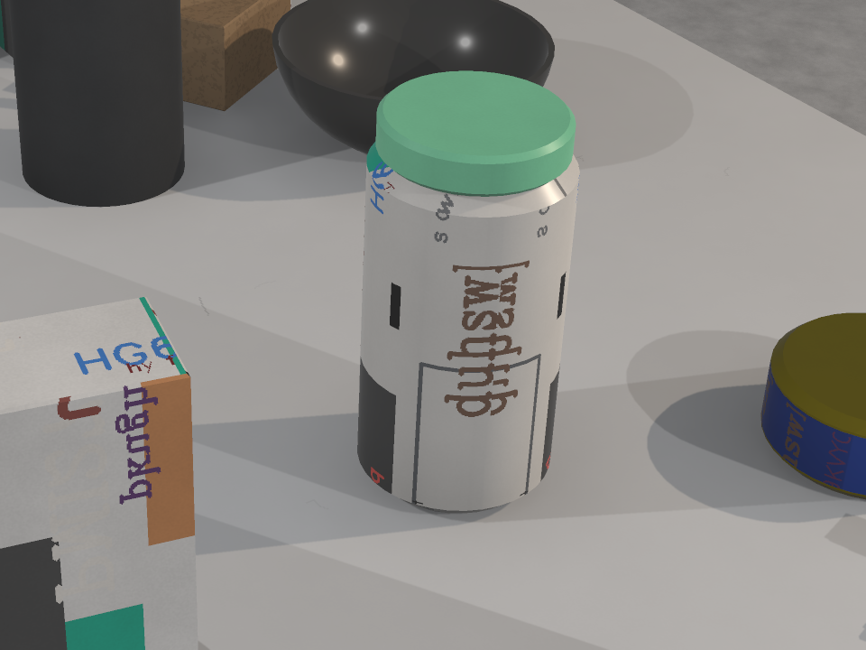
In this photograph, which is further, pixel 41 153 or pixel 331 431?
pixel 41 153

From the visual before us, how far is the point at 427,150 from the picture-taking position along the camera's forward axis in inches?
23.72

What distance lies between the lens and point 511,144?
60.7 cm

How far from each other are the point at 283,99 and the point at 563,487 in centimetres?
33.8

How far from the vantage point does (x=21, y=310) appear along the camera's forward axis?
780 mm

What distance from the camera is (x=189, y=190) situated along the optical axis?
87.2cm

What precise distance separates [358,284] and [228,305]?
0.191 feet

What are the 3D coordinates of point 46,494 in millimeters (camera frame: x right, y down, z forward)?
(-95, 41, 456)

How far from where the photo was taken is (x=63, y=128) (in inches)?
32.88

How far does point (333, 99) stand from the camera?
2.820 ft

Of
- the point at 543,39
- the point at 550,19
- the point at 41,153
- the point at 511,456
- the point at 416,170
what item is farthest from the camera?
the point at 550,19

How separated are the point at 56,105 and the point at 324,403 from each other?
8.01 inches

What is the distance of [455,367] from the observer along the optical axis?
2.095ft

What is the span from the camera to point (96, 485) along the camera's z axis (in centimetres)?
46.1

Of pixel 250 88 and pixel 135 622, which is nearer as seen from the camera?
pixel 135 622

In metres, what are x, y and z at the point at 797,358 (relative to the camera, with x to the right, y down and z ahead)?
(0.140, 0.013, 0.714)
